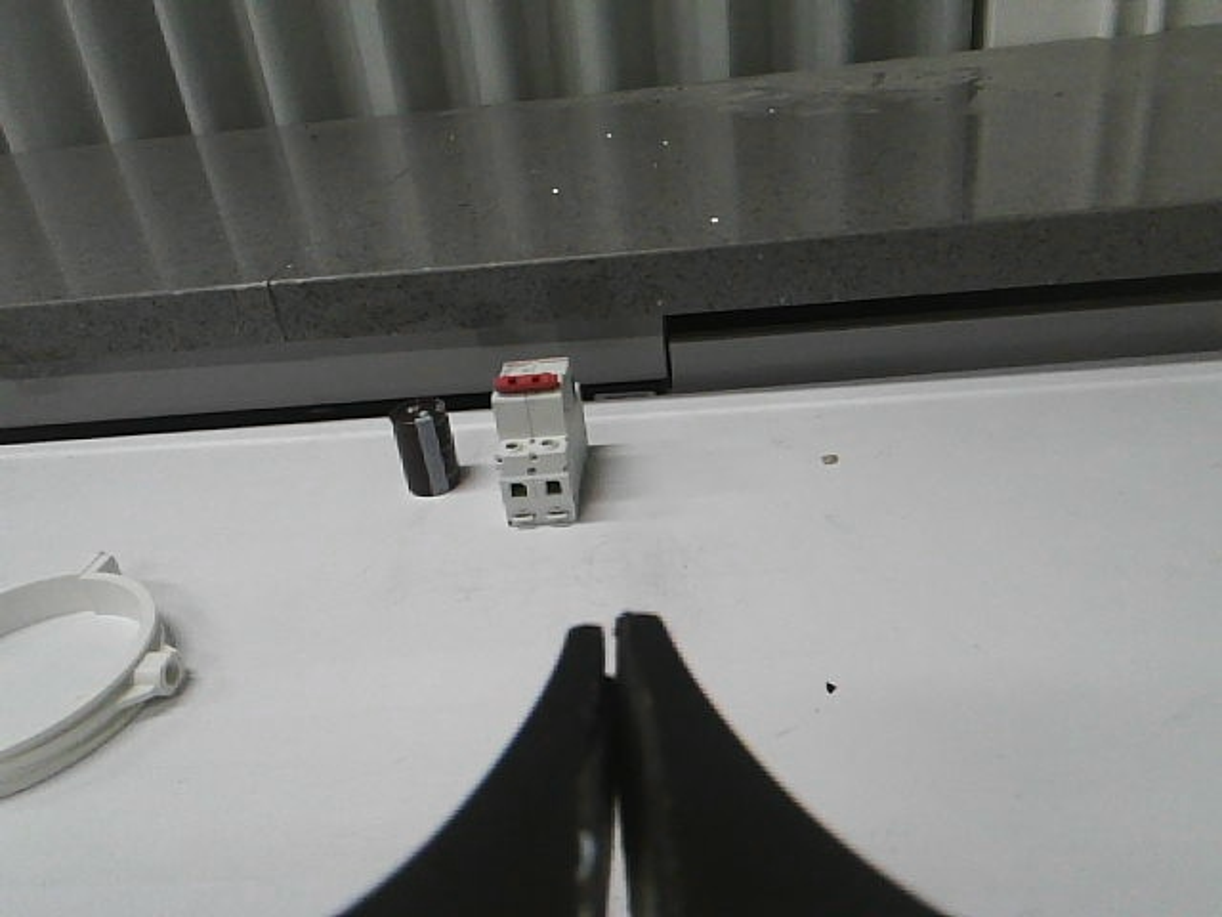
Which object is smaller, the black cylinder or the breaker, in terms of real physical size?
the black cylinder
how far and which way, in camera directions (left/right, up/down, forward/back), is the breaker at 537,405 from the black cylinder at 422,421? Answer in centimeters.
6.1 cm to the right, 0.7 cm up and 3.2 cm back
